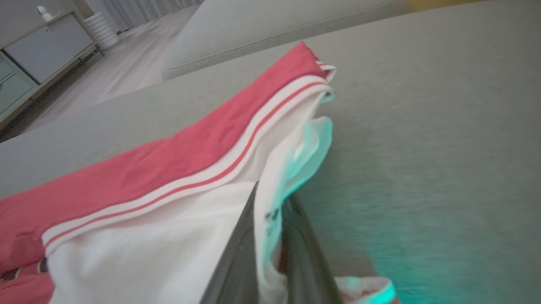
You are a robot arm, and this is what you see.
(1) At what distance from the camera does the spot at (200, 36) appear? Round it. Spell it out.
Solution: Forty-six centimetres
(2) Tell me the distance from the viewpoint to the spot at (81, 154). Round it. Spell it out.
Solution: Twenty centimetres
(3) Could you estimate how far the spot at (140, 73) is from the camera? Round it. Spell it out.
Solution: One hundred fifty-four centimetres
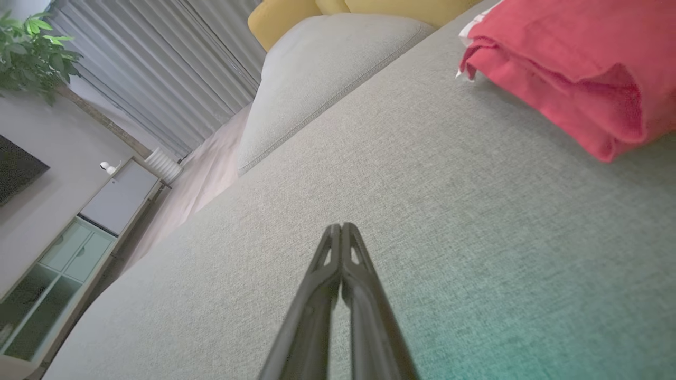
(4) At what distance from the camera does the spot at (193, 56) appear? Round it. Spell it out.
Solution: Three hundred five centimetres
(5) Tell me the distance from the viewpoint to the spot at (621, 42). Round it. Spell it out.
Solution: Ten centimetres
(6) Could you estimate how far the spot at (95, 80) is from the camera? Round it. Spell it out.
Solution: Two hundred ninety-eight centimetres
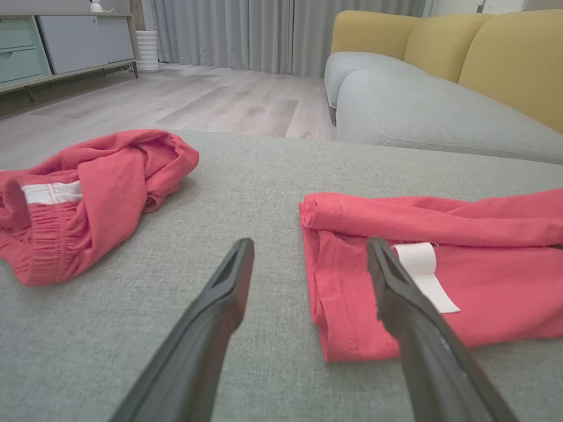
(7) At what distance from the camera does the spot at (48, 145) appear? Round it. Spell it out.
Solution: One hundred thirty-five centimetres
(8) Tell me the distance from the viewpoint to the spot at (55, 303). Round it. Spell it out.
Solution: Eighteen centimetres
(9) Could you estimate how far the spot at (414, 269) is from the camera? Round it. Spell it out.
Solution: Eighteen centimetres
